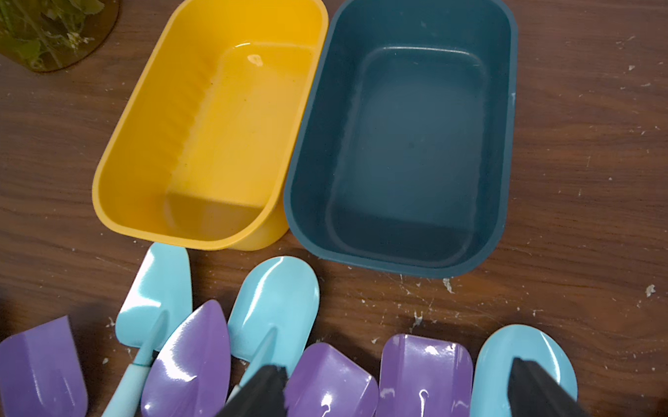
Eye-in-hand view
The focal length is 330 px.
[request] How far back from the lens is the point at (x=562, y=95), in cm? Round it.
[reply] 30 centimetres.
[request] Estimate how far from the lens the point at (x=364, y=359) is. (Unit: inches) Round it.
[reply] Somewhere near 11 inches.
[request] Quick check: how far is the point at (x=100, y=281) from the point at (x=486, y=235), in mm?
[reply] About 364 millimetres.
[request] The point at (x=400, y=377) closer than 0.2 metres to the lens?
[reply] No.
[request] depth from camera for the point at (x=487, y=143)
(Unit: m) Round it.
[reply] The point at (x=487, y=143) sits about 0.29 metres away.
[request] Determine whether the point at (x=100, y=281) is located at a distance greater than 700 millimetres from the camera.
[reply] No.
